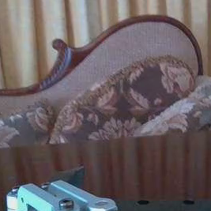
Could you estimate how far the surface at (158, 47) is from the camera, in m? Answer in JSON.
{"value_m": 1.677}
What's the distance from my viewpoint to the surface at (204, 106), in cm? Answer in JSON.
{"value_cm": 121.8}
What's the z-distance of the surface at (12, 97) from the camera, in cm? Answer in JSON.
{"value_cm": 175.4}
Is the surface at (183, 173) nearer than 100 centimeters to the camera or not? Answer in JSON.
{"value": true}
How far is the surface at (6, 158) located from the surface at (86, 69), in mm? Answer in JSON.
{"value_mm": 1209}
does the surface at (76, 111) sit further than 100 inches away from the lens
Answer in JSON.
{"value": false}
